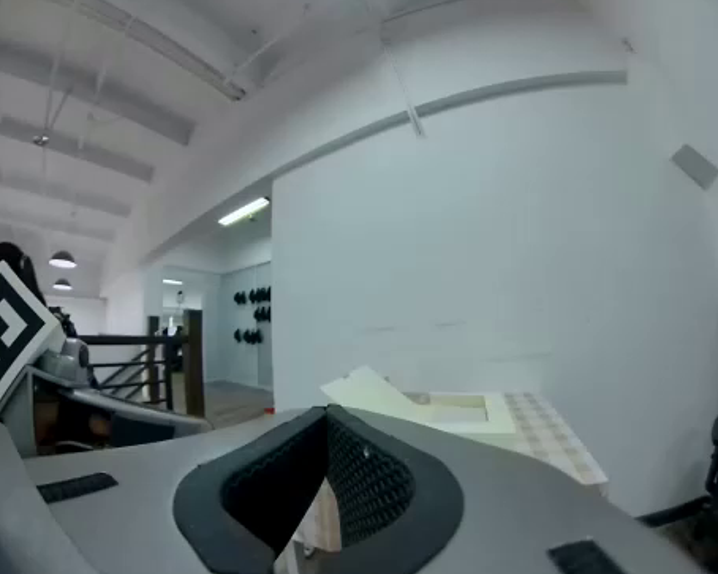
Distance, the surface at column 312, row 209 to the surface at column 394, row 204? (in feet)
1.7
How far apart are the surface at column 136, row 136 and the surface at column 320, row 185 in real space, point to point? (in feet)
10.8
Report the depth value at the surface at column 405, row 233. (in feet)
3.6
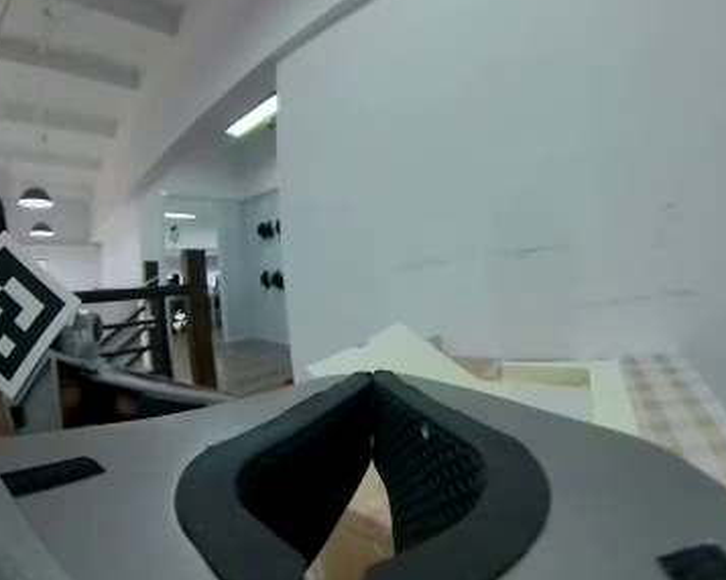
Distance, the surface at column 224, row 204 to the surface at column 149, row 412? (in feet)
17.5
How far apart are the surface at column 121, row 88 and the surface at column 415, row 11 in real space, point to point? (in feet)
14.1
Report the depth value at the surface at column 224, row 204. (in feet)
15.7
